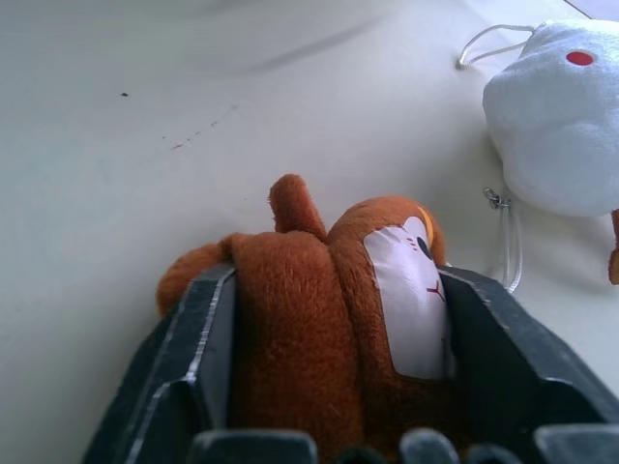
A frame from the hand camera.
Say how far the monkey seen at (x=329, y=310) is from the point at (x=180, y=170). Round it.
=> 8 cm.
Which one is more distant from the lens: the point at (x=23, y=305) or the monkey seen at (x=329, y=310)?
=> The point at (x=23, y=305).
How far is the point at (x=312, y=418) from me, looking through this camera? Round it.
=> 7 cm.
